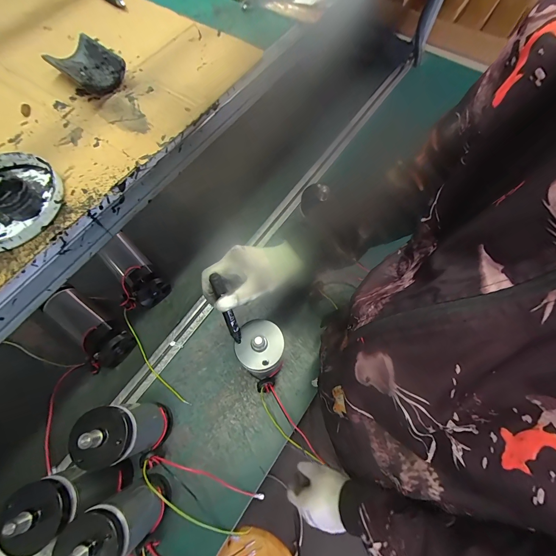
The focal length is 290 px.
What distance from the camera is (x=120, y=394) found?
630 millimetres

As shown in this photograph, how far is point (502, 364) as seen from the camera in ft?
0.58

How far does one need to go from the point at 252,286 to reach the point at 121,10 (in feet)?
1.91

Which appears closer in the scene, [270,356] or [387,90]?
[270,356]

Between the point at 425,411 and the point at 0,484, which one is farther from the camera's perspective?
the point at 0,484

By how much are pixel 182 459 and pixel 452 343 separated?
581 millimetres

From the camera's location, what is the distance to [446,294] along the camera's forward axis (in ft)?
0.73

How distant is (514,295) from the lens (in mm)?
187

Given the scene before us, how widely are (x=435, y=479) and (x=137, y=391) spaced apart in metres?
0.58

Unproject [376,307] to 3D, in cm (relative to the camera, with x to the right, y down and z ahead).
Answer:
(9.5, 2.9, 28.3)

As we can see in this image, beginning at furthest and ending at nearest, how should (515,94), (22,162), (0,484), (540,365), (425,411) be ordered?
(0,484)
(22,162)
(425,411)
(515,94)
(540,365)

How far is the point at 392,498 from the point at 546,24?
0.47 m

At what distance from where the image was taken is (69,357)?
2.265ft

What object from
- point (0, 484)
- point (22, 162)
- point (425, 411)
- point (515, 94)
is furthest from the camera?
point (0, 484)

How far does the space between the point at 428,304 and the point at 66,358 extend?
31.51 inches

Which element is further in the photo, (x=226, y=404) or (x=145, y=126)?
(x=226, y=404)

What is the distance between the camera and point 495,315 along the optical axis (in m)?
0.19

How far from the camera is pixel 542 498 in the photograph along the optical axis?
0.16 metres

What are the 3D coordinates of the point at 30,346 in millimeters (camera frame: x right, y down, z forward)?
(-604, 168, 710)

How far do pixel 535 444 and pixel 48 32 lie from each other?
2.725ft

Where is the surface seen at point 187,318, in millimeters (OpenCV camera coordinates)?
(-217, 96, 694)

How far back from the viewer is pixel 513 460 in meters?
0.18

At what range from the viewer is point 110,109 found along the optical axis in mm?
387
